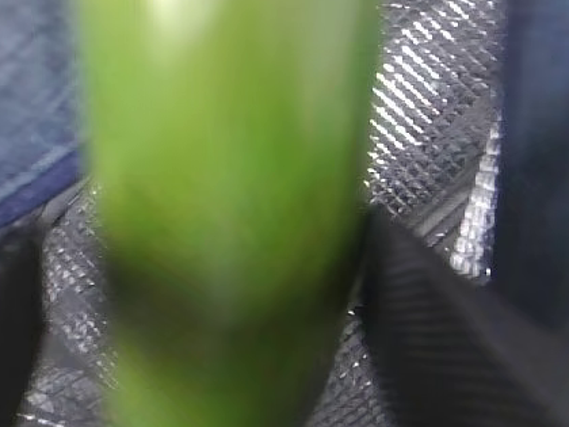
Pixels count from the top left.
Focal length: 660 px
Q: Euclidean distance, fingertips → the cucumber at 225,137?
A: 4.4 cm
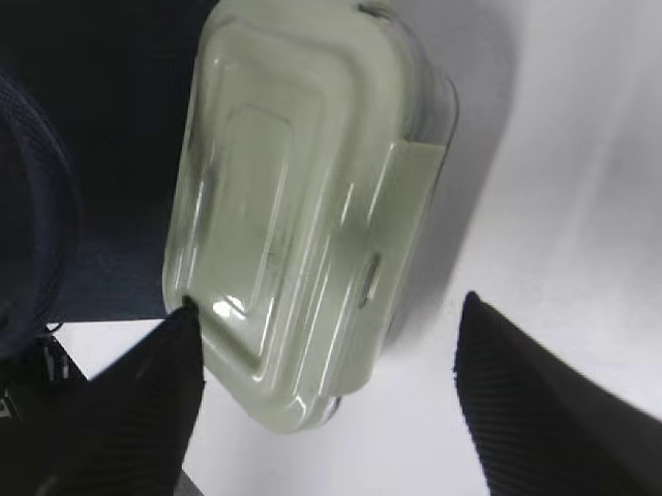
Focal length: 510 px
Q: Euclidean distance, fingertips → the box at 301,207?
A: 4.8 cm
